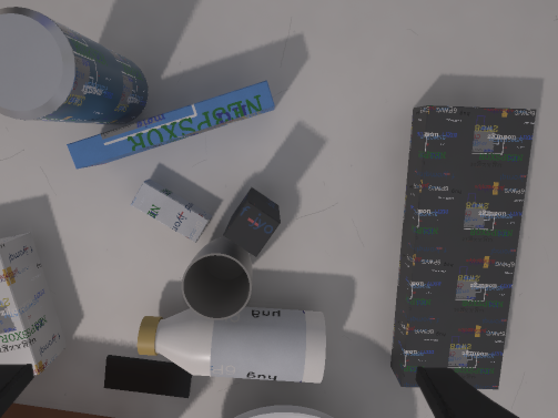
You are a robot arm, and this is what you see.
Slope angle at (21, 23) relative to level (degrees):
0
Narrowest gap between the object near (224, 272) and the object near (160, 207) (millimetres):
7
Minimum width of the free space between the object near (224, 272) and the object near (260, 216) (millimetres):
9
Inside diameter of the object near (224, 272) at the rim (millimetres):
46
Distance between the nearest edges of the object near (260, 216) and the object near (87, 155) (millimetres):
54
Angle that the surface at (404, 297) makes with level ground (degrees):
89
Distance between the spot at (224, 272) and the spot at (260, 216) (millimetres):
96
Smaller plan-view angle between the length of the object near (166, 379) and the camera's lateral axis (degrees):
8
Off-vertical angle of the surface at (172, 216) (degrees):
90
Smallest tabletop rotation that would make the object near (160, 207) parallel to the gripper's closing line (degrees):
31
